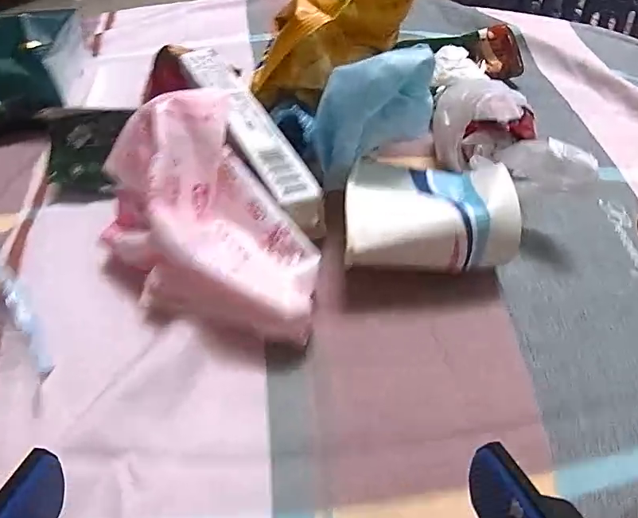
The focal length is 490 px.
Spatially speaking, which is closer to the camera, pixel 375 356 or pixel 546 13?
pixel 375 356

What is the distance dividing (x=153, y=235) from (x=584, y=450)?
218 millimetres

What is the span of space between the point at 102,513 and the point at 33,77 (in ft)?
0.978

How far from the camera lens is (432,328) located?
229 mm

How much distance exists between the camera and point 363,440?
191 millimetres

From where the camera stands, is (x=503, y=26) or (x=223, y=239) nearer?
(x=223, y=239)

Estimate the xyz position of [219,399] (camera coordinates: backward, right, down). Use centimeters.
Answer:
(-19.9, -4.2, 6.0)

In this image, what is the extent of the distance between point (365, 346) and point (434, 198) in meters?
0.076

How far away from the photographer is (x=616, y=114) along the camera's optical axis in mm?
382

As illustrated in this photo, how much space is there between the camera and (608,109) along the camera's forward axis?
1.270ft

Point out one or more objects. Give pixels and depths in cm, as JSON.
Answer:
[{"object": "carton", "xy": [262, 146], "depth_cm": 23.8}, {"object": "pink bag", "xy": [214, 225], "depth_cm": 21.4}, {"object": "tipped paper cup", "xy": [429, 225], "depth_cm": 21.5}, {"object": "blue bag", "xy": [373, 106], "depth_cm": 22.1}]

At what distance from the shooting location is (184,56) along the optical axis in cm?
27.2

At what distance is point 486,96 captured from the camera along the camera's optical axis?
271 millimetres

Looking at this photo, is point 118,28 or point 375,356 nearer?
point 375,356

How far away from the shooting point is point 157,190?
0.205 m

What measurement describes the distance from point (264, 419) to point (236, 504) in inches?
1.51

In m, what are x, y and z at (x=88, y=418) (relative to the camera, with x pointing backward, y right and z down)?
(-0.186, -0.099, 0.068)

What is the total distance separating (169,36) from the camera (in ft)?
1.395
